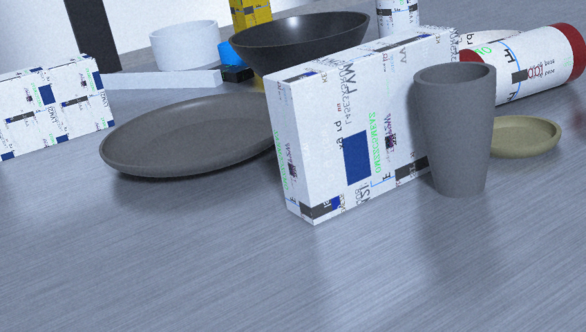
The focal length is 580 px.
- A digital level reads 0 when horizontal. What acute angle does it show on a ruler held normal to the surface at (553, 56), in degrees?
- 20°
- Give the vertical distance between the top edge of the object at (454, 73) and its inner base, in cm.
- 7 cm
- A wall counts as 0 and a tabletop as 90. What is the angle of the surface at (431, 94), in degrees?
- 2°
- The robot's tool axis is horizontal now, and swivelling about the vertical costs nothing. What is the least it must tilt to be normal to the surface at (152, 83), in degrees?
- 0°
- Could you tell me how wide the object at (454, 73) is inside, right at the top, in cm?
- 4 cm
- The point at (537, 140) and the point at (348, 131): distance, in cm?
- 15 cm
